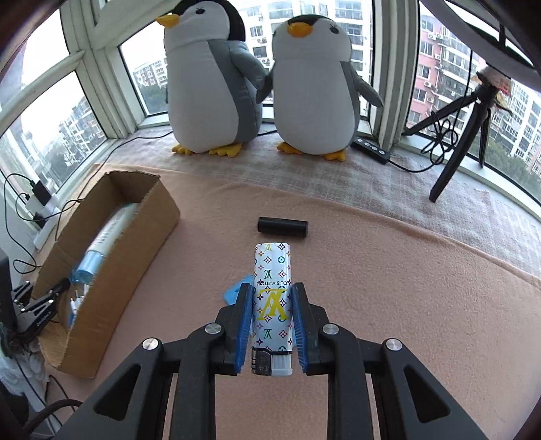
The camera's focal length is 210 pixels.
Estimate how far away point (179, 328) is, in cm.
17.4
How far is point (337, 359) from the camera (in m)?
0.060
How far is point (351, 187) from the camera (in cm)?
25.0
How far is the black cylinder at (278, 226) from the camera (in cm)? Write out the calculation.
True size ≈ 5.1 cm
Edge pixels: (257, 224), (307, 229)
Apparent size = sqrt((307 - 257)^2 + (229 - 224)^2) = 50 px
Distance = focal length * true size / apparent size = 210 * 5.1 / 50 = 21.4 cm
